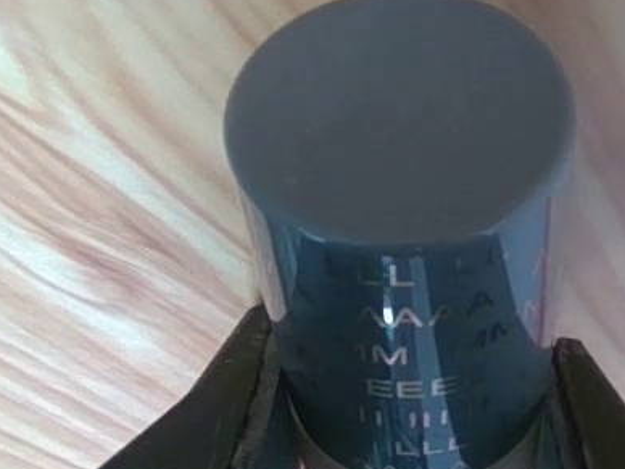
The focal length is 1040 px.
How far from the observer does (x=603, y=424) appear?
101mm

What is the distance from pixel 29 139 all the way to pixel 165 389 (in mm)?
54

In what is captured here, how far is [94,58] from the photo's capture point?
115 mm

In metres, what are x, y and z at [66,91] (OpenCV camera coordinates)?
(-0.027, -0.016, 0.119)

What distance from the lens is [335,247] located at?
0.273 feet

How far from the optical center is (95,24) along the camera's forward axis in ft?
0.37

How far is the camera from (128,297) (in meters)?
0.15

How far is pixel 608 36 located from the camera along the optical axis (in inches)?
4.51

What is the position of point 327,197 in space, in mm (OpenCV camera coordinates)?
(2, -3, 84)

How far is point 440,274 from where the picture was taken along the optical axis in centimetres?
8.4

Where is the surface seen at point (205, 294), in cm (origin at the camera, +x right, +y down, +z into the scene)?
(-1.4, 0.8, 14.7)

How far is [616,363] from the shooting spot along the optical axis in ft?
0.54

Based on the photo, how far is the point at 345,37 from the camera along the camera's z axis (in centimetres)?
9.4

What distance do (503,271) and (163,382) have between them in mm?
88
